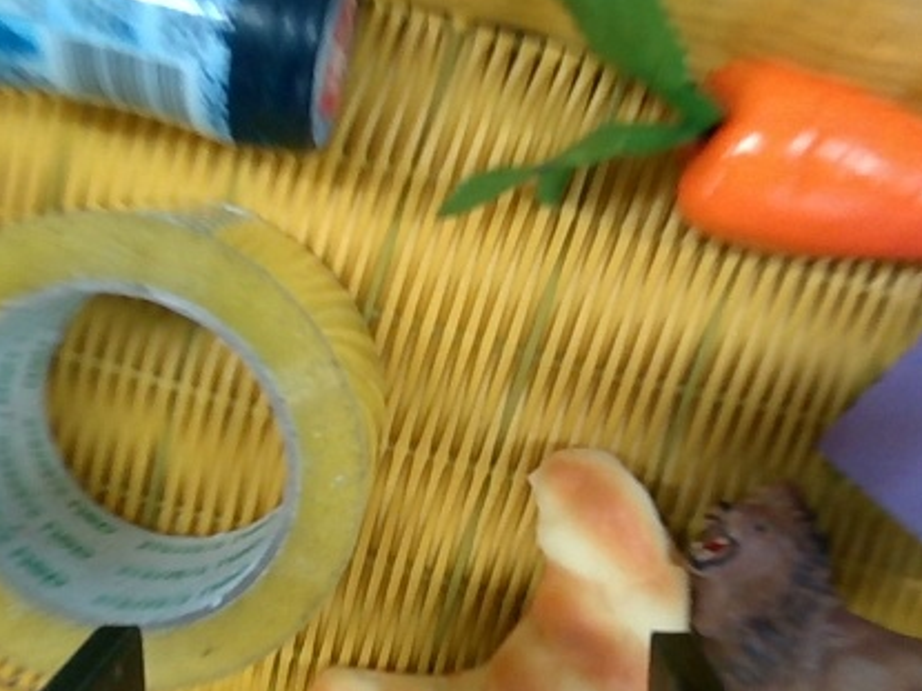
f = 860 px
If a tool must reach the tape at 112,438 from the side not facing the croissant at 520,669, is that right or left, from the camera's view? -> left
Scanning sideways across the image, starting from which edge, left or right, would the tape at 112,438 turn up sooner? -> left
Suppose a haze effect is added that grows stronger toward the bottom of the picture; which of the tape at 112,438 or the croissant at 520,669 looks hazier? -> the croissant
If this photo were rotated 180 degrees, which would then sit nearer the bottom edge, the croissant at 520,669 or the tape at 112,438? -> the tape
